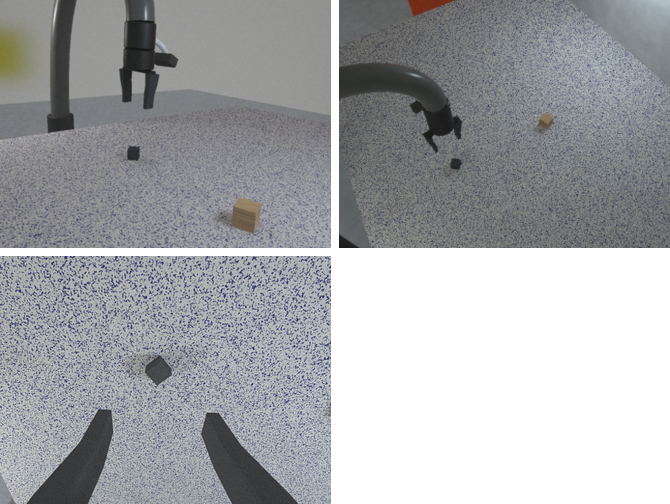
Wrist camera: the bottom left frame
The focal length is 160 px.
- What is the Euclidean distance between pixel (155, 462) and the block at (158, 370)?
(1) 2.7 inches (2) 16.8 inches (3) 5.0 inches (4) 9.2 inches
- (4) 9.2 inches
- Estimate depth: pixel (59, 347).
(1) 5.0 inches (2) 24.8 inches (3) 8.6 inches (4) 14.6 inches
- (3) 8.6 inches
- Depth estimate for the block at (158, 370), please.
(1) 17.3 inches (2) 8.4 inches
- (2) 8.4 inches
